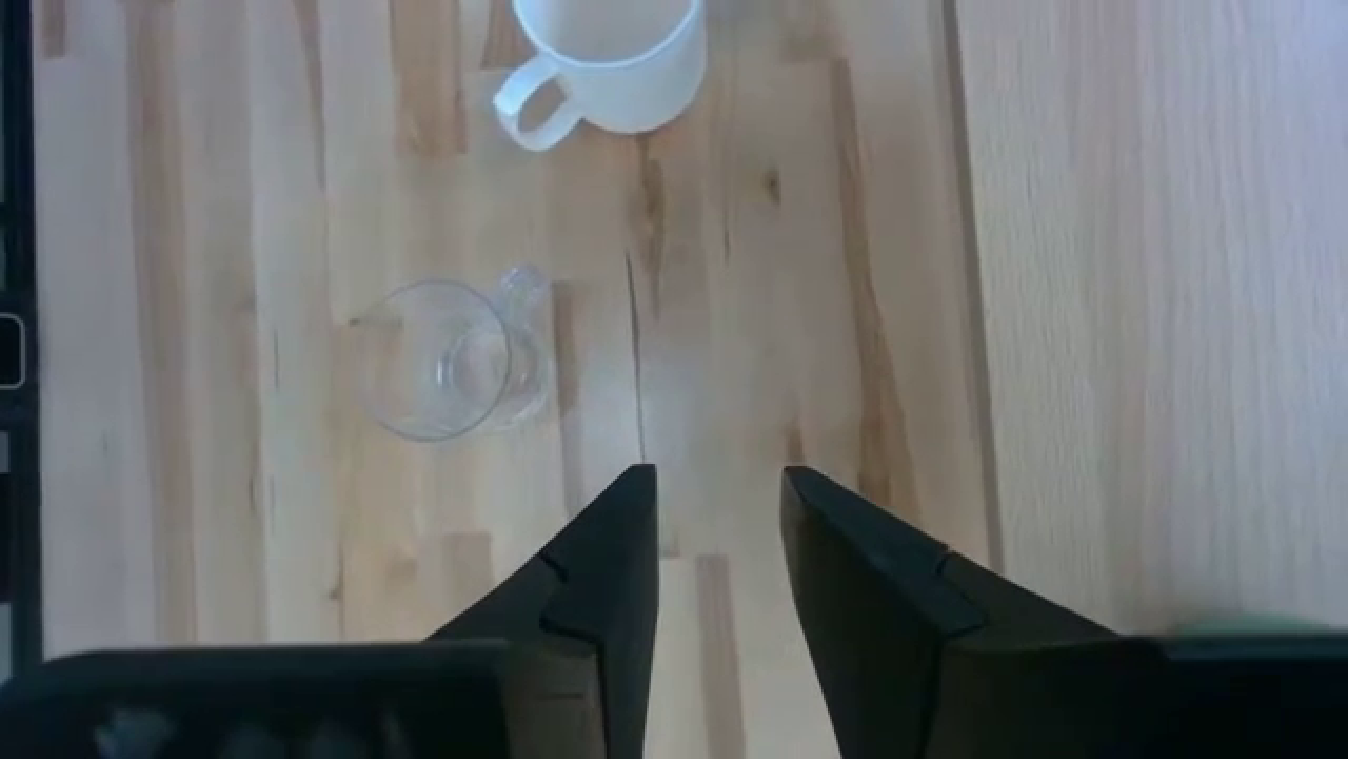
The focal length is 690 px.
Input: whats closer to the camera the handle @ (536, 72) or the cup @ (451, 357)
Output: The handle, by the look of it.
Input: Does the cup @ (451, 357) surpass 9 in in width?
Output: No
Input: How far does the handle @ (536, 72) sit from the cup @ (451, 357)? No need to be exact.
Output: My estimate is 6 in.
